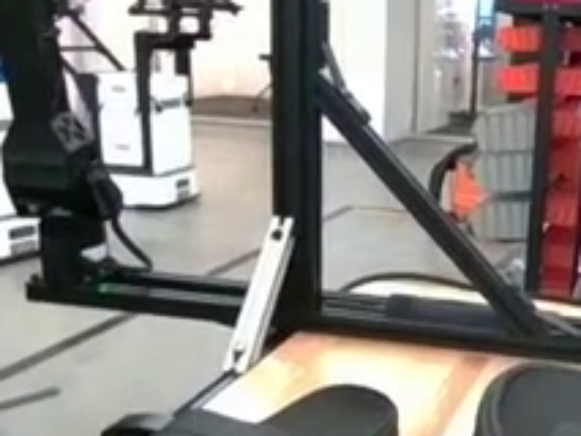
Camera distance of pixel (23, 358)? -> Roughly 3.250 m
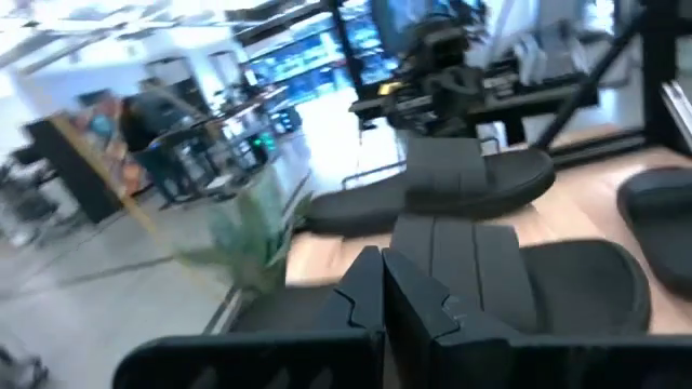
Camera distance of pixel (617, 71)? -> Roughly 0.747 m
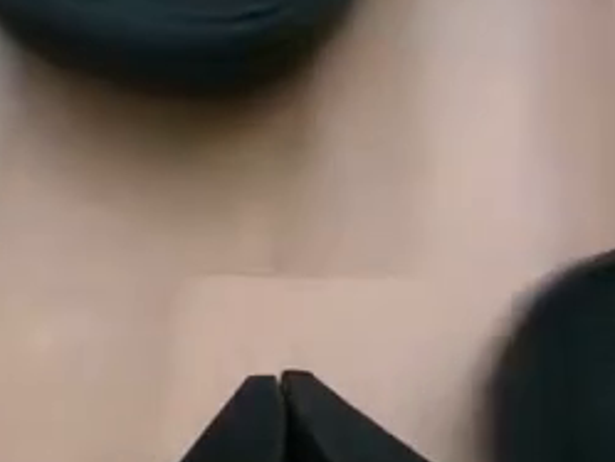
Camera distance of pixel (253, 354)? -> Roughly 0.150 m
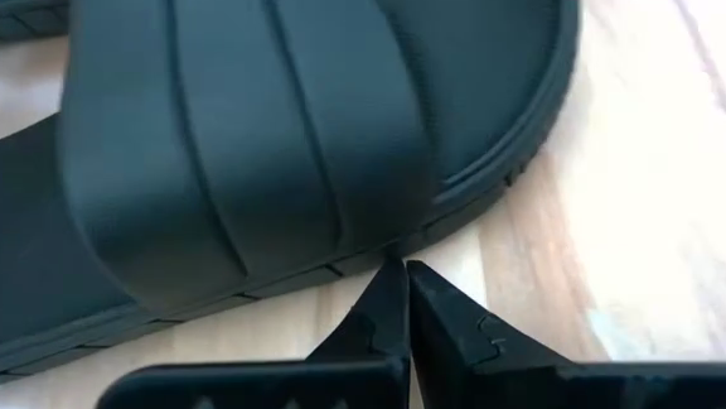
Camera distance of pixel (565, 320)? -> Roughly 0.094 m
